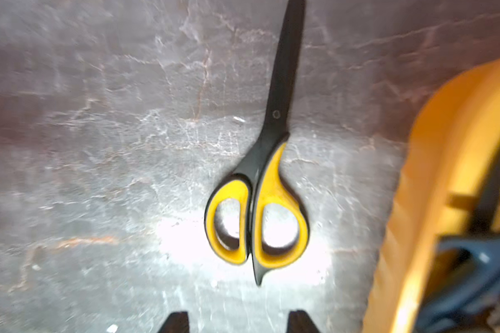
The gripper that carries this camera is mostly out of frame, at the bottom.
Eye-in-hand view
Along the line the hand is pointing, how far ahead of the fingertips does the yellow storage box at (402, 271) lie? No need to be exact.

about 0.03 meters

With respect to the gripper, is the yellow storage box at (402, 271) located on the left or on the right?

right

